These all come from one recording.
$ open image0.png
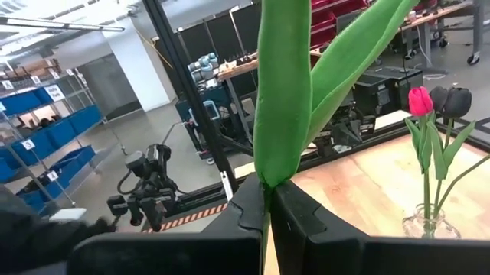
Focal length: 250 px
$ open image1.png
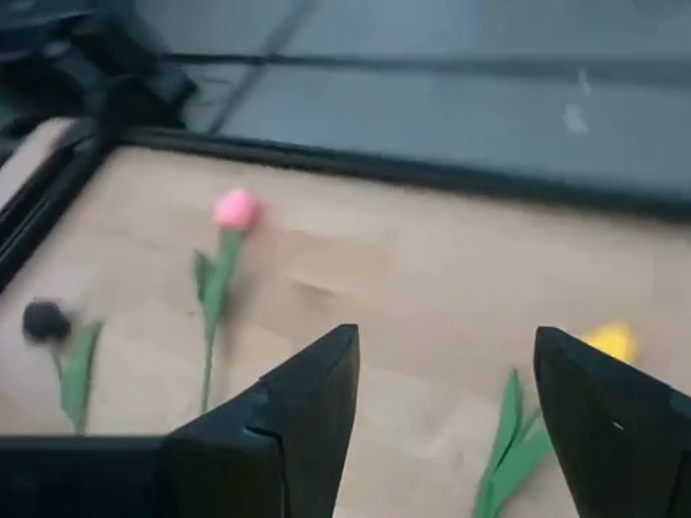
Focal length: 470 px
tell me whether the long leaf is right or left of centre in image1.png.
left

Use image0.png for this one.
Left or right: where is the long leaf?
right

